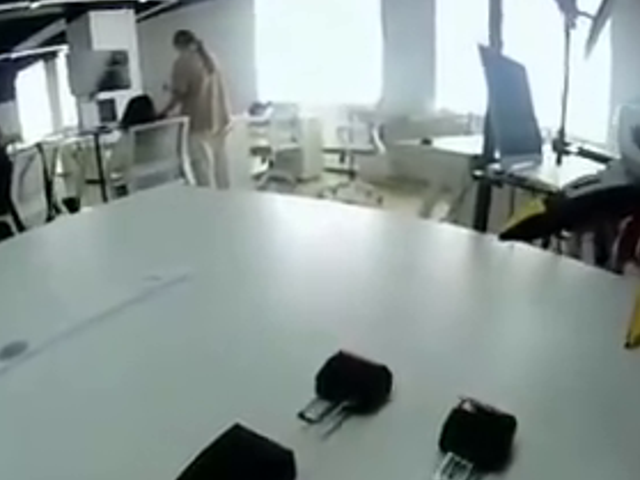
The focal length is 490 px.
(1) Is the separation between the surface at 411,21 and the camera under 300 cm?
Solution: no
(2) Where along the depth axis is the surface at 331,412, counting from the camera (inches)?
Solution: 13.5 in
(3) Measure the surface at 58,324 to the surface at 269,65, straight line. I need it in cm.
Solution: 484.7 cm
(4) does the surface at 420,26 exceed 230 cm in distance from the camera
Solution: yes
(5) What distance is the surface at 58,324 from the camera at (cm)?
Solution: 48.4 cm
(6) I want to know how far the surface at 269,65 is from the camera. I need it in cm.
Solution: 491.4 cm
